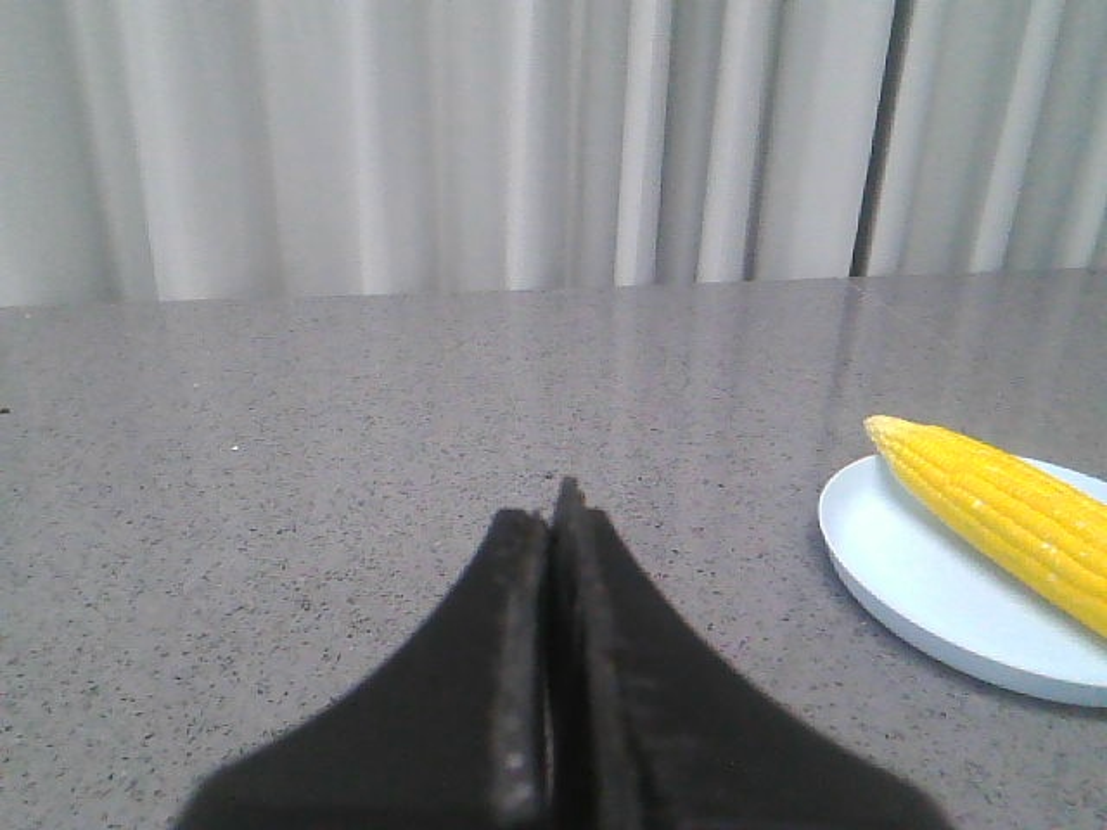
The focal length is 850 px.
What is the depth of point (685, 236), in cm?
82.4
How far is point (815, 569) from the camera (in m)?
0.41
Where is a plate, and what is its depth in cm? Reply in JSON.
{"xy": [900, 571], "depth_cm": 40.7}
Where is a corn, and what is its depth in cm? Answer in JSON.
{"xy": [1004, 510], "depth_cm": 39.4}
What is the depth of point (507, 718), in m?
0.07
